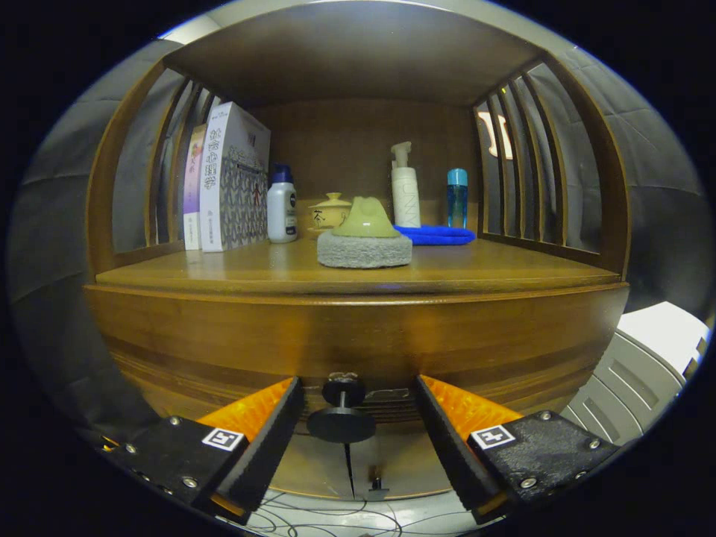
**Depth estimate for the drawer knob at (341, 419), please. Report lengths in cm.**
10.1 cm

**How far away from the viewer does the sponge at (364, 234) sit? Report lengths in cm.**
17.4 cm

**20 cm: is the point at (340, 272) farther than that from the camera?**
No

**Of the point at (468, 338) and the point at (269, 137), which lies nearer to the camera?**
The point at (468, 338)

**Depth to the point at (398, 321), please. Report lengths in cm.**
13.2 cm

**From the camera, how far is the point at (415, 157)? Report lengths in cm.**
44.0 cm

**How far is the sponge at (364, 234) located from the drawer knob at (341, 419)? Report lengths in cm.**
13.7 cm

